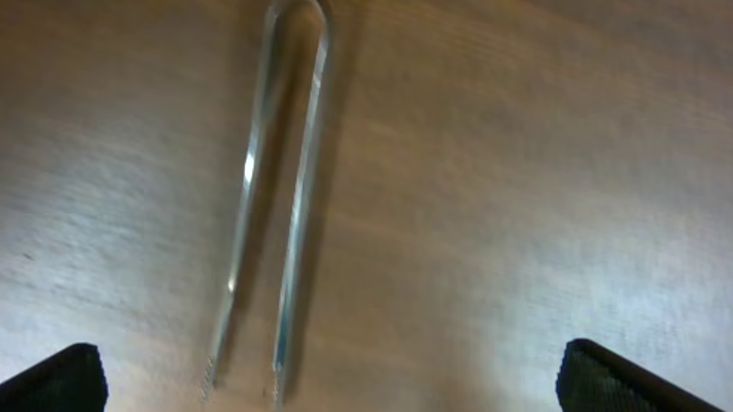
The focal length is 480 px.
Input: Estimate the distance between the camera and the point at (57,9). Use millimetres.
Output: 178 millimeters
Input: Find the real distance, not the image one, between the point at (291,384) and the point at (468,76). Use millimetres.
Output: 191 millimeters
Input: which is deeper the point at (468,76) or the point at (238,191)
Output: The point at (238,191)
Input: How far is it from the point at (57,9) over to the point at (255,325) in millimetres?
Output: 169 millimeters
